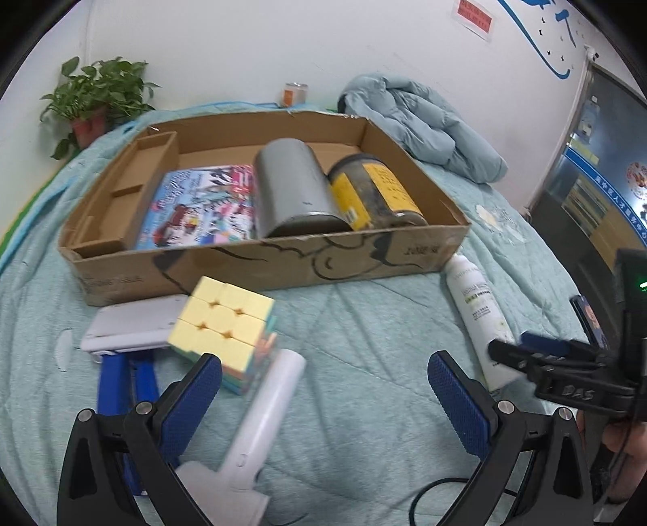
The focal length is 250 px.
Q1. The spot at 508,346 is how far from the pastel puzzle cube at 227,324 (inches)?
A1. Close to 8.4 inches.

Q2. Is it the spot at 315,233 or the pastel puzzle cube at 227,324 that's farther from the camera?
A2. The farther one is the spot at 315,233.

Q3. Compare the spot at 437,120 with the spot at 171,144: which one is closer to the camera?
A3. The spot at 171,144, I think.

